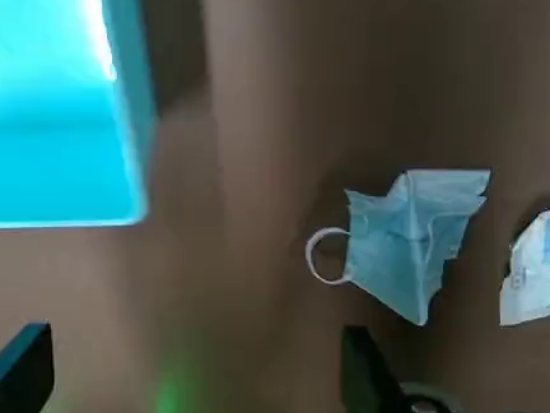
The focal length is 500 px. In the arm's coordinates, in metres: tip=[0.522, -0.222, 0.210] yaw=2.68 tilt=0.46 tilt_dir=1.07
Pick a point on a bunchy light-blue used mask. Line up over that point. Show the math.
Bunchy light-blue used mask: pixel (404, 235)
Where the gripper would land: (224, 75)
Error right in the picture ≈ 0.133 m
Error up in the picture ≈ -0.115 m
Picture right, in the arm's axes = (cos(yaw), sin(yaw)) = (cos(2.68), sin(2.68)) = (-0.895, 0.445)
Picture up, in the arm's axes = (-sin(yaw), cos(yaw)) = (-0.445, -0.895)
Move = error right · picture right + error up · picture up = 0.133 · (-0.895, 0.445) + (-0.115) · (-0.445, -0.895) = (-0.068, 0.162) m
Target = tip + move = (0.522, -0.222) + (-0.068, 0.162) = (0.454, -0.060) m
Length of the move = √((-0.068)² + 0.162²) = 0.176 m
Lined up already (within 0.02 m)? 0.176 ≥ 0.02, so no
